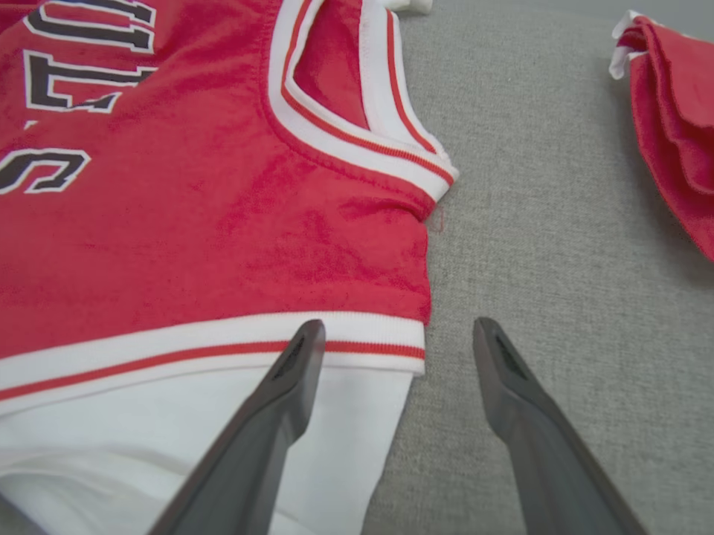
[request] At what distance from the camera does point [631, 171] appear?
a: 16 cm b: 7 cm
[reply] a
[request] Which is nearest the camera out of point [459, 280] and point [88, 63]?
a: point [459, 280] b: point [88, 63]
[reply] a
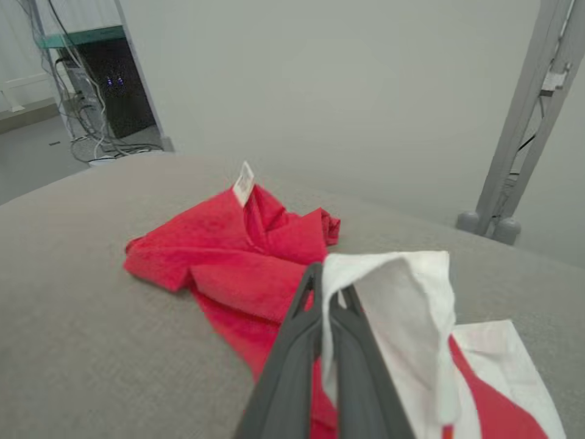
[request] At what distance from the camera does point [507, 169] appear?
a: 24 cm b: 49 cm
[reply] b
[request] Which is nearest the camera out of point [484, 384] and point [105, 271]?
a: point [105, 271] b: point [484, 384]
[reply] b
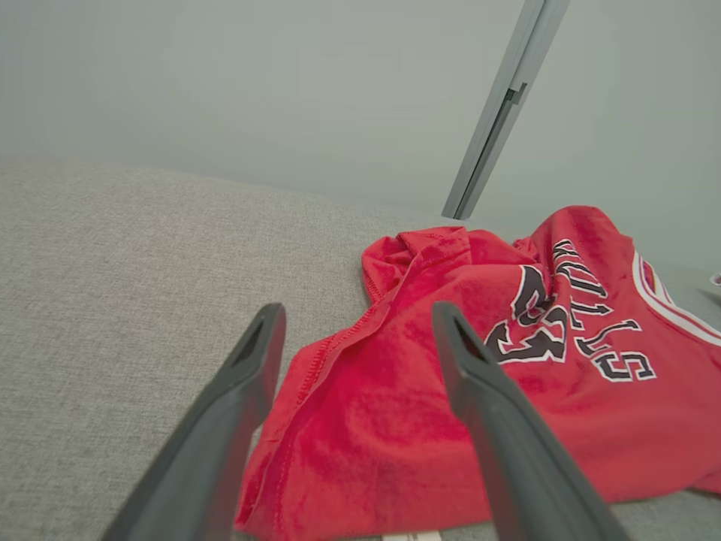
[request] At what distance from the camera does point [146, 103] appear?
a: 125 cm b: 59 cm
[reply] b
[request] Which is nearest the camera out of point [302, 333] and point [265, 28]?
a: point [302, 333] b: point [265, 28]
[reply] a
